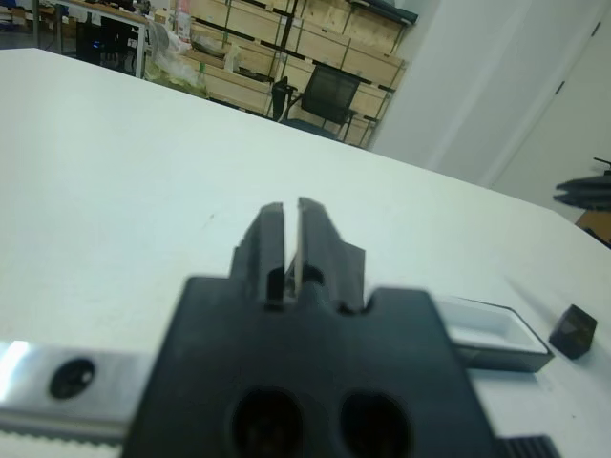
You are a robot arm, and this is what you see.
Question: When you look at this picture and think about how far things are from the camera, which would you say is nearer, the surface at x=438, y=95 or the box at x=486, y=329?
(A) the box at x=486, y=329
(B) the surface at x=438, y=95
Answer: (A) the box at x=486, y=329

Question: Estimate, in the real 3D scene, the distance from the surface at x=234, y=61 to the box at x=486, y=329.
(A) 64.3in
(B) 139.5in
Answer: (B) 139.5in

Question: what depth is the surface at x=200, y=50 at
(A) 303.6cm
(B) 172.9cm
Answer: (A) 303.6cm

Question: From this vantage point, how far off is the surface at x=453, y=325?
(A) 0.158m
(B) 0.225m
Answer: (B) 0.225m

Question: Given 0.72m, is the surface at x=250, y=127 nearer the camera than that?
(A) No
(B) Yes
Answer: (B) Yes

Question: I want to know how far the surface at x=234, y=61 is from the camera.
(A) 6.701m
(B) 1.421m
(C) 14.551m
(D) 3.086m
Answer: (D) 3.086m

